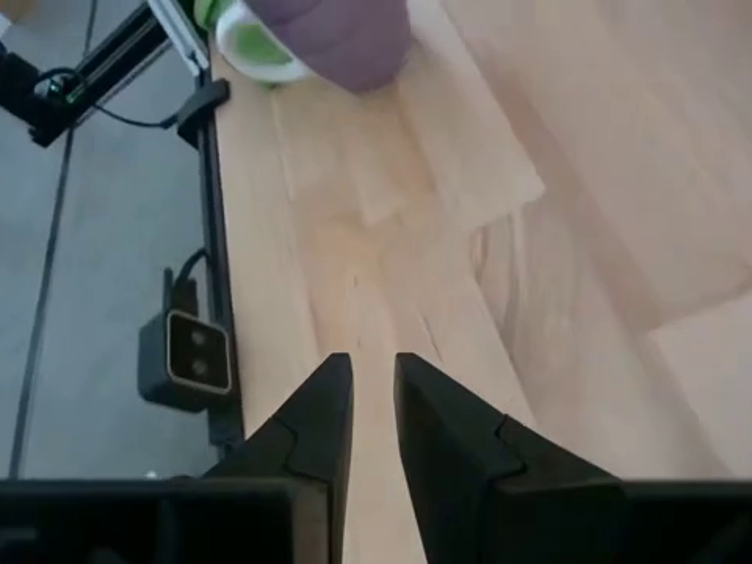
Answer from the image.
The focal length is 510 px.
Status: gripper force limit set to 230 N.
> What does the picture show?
A black gripper points over a light wooden tabletop, with a purple object near the top and a camera-like device mounted along the left edge.
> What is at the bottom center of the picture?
It is a black two-fingered gripper.
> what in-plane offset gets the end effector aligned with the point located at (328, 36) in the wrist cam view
left by 1.2 centimeters; up by 8.6 centimeters
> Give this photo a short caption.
Gripper above a wooden tabletop
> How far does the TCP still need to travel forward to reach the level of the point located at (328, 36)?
around 21.8 centimeters
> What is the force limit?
The gripper force limit is 230 N.
